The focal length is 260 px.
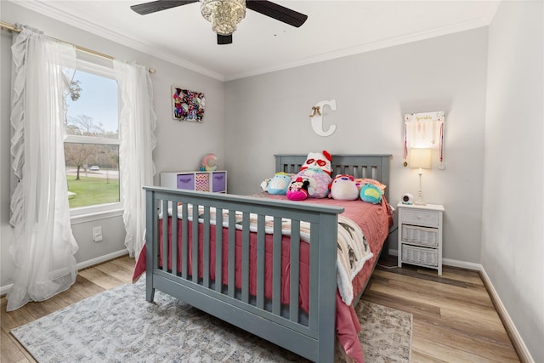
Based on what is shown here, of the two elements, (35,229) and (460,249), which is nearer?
(35,229)

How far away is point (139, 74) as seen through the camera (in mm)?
2934

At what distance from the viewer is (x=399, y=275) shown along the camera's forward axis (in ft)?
8.36

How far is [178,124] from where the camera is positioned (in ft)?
11.7

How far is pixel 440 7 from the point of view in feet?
7.60

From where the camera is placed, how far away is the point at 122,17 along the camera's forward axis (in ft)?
8.23

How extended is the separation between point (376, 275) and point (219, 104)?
10.8ft

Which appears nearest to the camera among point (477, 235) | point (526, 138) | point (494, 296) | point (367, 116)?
point (526, 138)

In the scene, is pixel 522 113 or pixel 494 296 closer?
pixel 522 113

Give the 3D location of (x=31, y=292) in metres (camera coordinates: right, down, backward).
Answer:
(-1.88, 0.86, -2.06)

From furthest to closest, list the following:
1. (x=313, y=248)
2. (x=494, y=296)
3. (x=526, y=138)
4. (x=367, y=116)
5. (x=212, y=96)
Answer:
(x=212, y=96), (x=367, y=116), (x=494, y=296), (x=526, y=138), (x=313, y=248)

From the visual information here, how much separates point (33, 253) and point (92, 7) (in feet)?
7.11

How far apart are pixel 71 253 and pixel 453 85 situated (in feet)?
13.1

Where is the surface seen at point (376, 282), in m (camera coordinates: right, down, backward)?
(0.96, 0.92, -2.40)

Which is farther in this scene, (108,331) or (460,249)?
(460,249)

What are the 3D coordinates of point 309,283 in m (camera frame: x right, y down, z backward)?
(0.18, 0.50, -1.28)

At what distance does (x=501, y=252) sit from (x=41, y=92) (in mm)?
3814

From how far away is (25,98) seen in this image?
6.88 feet

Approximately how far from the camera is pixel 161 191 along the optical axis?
1.92 m

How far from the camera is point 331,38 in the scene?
2.91 m

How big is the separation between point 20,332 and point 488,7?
4.30m

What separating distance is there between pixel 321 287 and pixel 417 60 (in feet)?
9.04

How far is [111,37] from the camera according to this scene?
9.05 feet
